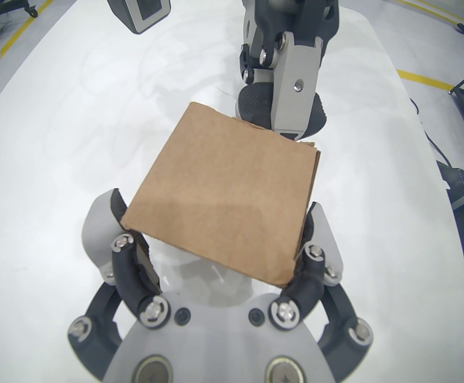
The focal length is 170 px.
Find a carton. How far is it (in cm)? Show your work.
Location: (224, 188)
Edges: (155, 161), (303, 219)
Apparent size = √((303 - 155)² + (219 - 161)²) = 159 px
Real size ≈ 8.4 cm
Distance = focal length × real size / apparent size = 170 × 8.4 / 159 = 9.0 cm
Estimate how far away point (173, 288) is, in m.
0.141
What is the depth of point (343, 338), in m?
0.058
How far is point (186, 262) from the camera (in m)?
0.149
